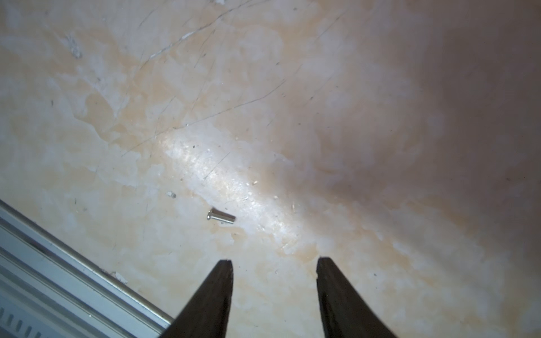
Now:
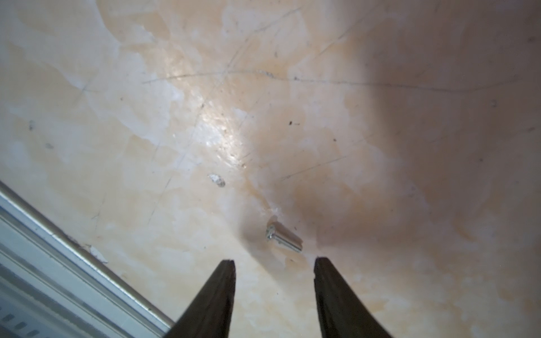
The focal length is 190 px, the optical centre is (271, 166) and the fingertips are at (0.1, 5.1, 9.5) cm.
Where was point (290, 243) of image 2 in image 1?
[226, 220]
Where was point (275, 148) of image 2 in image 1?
[193, 163]
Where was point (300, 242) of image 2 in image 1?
[233, 217]
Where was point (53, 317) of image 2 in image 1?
out of view
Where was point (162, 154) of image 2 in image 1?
[139, 190]
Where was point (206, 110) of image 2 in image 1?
[153, 157]
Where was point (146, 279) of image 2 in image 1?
[153, 288]
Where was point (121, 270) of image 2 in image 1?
[136, 286]
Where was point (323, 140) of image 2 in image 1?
[213, 148]
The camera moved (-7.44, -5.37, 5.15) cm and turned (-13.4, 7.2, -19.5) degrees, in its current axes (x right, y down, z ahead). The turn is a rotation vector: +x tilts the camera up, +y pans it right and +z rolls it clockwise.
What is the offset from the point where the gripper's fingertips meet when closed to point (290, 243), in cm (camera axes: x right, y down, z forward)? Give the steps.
Same point in image 1: (226, 220)
Lens distortion: small
Corrected for the turn = (226, 220) rotated by (13.4, -7.2, 19.5) degrees = (194, 154)
Parallax in x = 194 - 290 = -96 px
Pixels from centre = 194 - 271 = -77 px
Depth = (focal length · move right - pixels from centre · move ahead) / parallax = (190 · (-7.44) - (-77) · 5.15) / (-96) = (-1413.6 - (-396.55)) / (-96) = -1017.05 / (-96) = 10.6 cm
Right of the camera ≈ 1.1 cm
Down from the camera ≈ 4.0 cm
Offset = (right, down, depth) - fingertips = (1.1, 4.0, 10.6) - (0.1, 5.1, 9.5) = (1.0, -1.1, 1.1) cm
Would the fingertips close on that exact spot? maybe
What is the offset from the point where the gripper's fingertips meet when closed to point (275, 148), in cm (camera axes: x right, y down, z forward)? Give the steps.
Same point in image 1: (193, 163)
Lens distortion: small
Corrected for the turn = (193, 163) rotated by (13.4, -7.2, 19.5) degrees = (173, 83)
Parallax in x = 173 - 275 = -102 px
Pixels from centre = 173 - 271 = -98 px
Depth = (focal length · move right - pixels from centre · move ahead) / parallax = (190 · (-7.44) - (-98) · 5.15) / (-102) = (-1413.6 - (-504.7)) / (-102) = -908.9 / (-102) = 8.9 cm
Right of the camera = (x - centre x) · depth / focal length = (275 - 271) · 8.9 / 190 = 0.2 cm
Down from the camera = (y - centre y) · depth / focal length = (148 - 166) · 8.9 / 190 = -0.8 cm
Offset = (right, down, depth) - fingertips = (0.2, -0.8, 8.9) - (0.1, 5.1, 9.5) = (0.1, -5.9, -0.6) cm
Would the fingertips close on that exact spot? no
